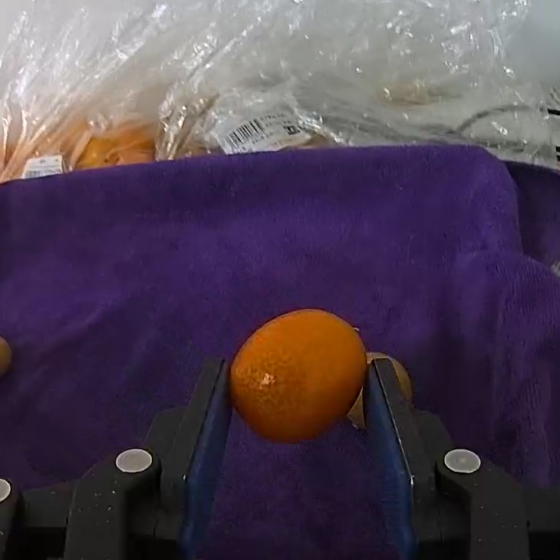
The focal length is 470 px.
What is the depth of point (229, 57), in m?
0.31
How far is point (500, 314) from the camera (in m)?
0.15
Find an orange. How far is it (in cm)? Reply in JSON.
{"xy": [294, 378], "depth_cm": 10.3}
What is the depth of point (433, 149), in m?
0.22
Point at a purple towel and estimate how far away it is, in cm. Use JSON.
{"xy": [111, 278], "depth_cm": 24.8}
